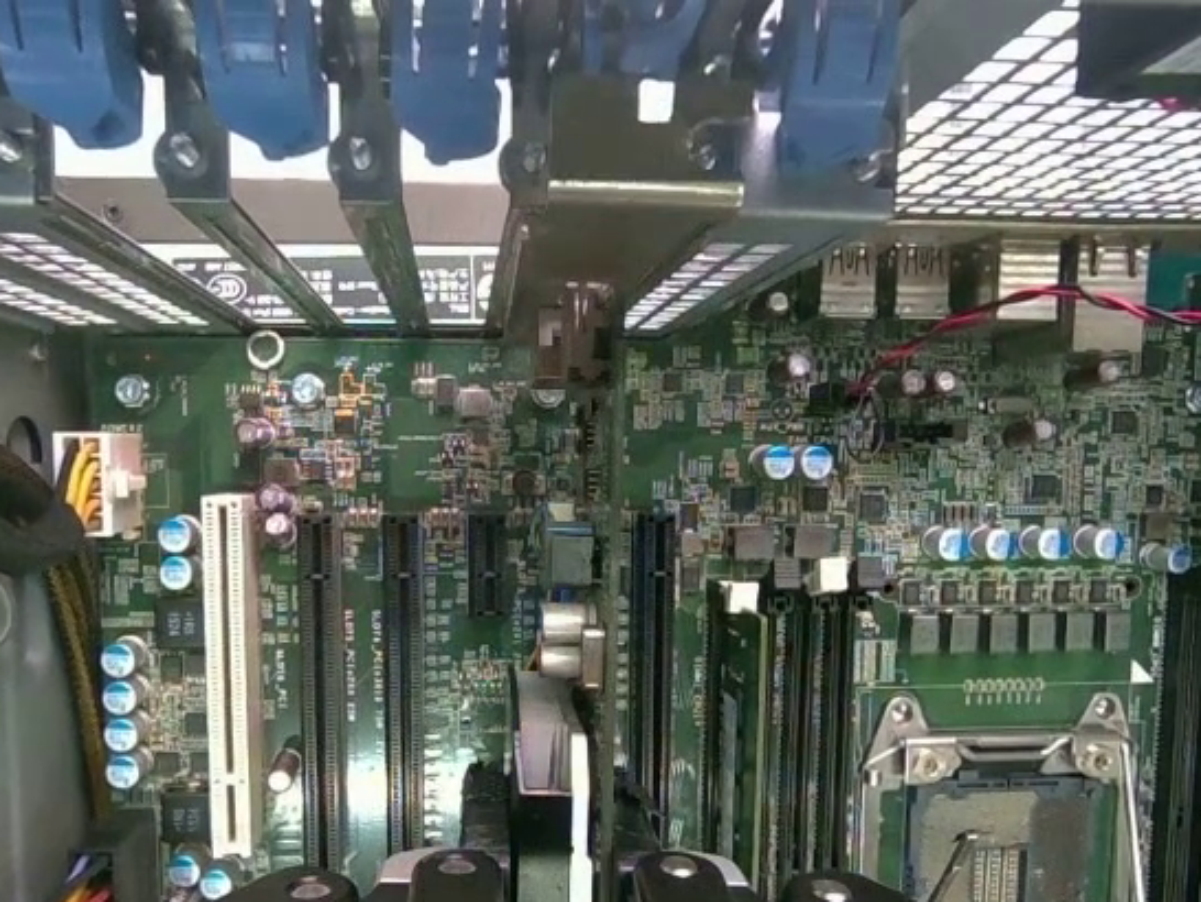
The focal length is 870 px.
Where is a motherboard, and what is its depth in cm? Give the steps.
Position in the image: (876, 599)
Opposite edges: (104, 613), (1163, 659)
Span in the image = √((1163 - 104)² + (659 - 613)²) = 1060 px
Actual span ≈ 27.6 cm
Distance = focal length · actual span / span in the image = 870 · 27.6 / 1060 = 22.7 cm
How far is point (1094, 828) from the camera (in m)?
0.230
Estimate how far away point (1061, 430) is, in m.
0.222
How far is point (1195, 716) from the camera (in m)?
0.229
